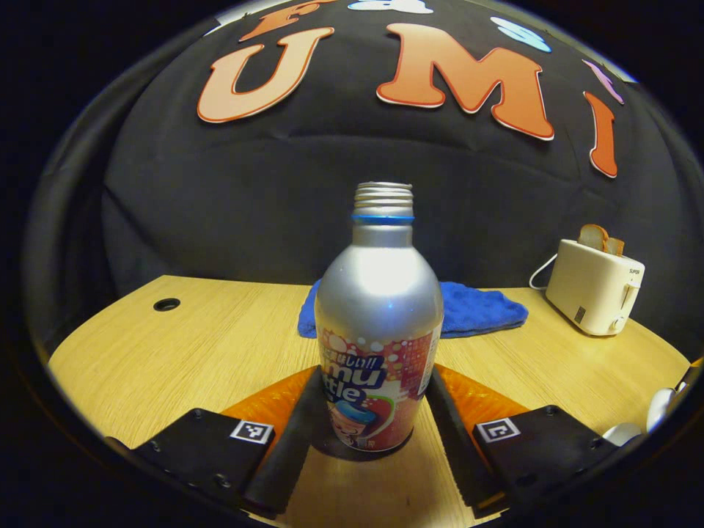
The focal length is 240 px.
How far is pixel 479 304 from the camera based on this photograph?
322 millimetres

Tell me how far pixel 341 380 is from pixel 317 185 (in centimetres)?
33.3

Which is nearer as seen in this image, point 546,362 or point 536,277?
point 546,362

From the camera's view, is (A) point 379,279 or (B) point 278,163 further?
(B) point 278,163

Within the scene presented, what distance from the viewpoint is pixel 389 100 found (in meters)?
0.292

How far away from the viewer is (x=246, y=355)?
0.784ft

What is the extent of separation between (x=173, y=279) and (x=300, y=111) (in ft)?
1.488

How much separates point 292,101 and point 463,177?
0.329m

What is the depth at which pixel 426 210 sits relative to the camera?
375 mm

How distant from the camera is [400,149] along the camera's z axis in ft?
1.088

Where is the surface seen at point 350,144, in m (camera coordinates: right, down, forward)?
(-0.005, -0.216, 0.328)

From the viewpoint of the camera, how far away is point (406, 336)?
0.088m

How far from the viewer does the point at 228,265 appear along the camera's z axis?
41.6 cm

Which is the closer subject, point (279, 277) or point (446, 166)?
point (446, 166)

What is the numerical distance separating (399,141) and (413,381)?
37.1cm

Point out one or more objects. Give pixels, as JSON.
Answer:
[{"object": "silver water bottle", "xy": [376, 293]}, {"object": "dark round coaster", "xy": [335, 449]}]

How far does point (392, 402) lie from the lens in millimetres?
98

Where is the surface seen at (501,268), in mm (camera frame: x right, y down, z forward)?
(317, 10, 429)
